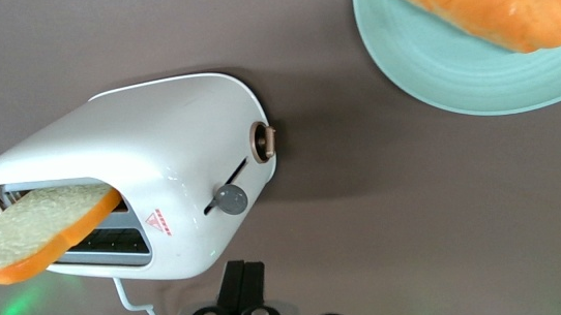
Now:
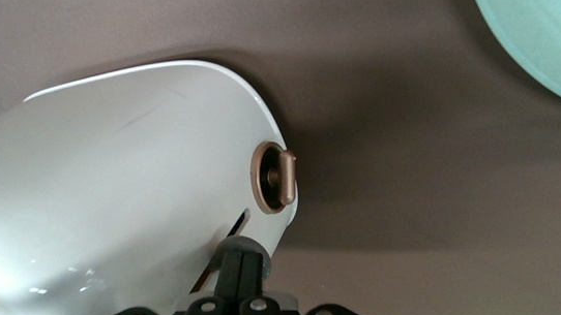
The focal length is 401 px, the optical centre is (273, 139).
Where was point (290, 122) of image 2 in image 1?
[271, 111]
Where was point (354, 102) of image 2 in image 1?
[310, 100]
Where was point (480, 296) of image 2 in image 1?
[391, 226]
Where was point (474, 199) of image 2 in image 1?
[381, 159]
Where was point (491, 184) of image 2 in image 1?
[389, 148]
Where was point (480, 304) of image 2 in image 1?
[392, 232]
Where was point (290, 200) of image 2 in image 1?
[272, 155]
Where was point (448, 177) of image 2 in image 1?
[366, 145]
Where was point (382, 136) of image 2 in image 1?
[326, 121]
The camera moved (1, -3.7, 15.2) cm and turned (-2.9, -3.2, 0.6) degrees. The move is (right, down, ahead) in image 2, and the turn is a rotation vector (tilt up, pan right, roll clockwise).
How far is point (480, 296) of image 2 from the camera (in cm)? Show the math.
In image 1: (391, 226)
Lens distortion: small
With the camera's turn undone = (391, 226) rotated by (2.9, 3.2, -0.6) degrees = (415, 205)
Disparity in y = 205 - 296 = -91 px
Pixels from centre = 205 - 139 = 66 px
Depth = (focal length * move down - pixels from centre * move ahead) / disparity = (401 * (-3.7) - 66 * 15.2) / (-91) = (-1483.7 - 1003.2) / (-91) = -2486.9 / (-91) = 27.3 cm
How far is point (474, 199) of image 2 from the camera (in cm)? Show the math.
In image 1: (381, 159)
Lens distortion: small
With the camera's turn undone = (381, 159) rotated by (2.9, 3.2, -0.6) degrees = (405, 138)
Disparity in x = 405 - 474 = -69 px
Pixels from centre = 405 - 273 = 132 px
Depth = (focal length * move right - pixels from centre * move ahead) / disparity = (401 * 1 - 132 * 15.2) / (-69) = (401 - 2006.4) / (-69) = -1605.4 / (-69) = 23.3 cm
